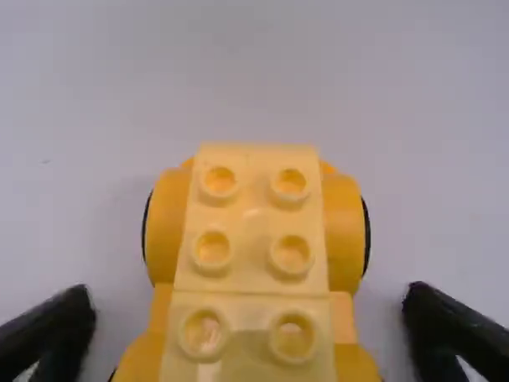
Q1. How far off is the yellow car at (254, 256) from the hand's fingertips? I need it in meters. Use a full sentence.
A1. Right now, the yellow car at (254, 256) is 0.030 meters from the gripper tips.

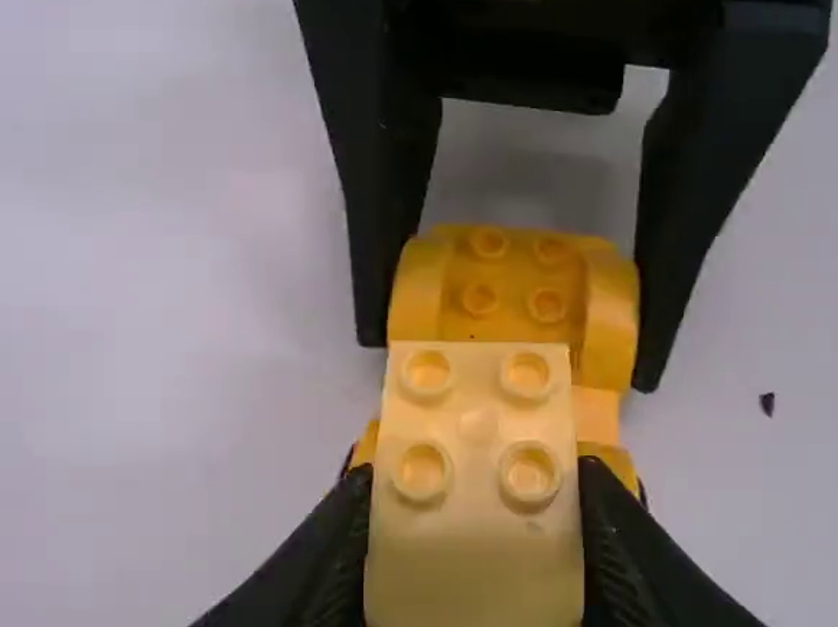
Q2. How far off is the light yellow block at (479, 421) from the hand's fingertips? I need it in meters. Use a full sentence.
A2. Right now, the light yellow block at (479, 421) is 0.013 meters from the gripper tips.

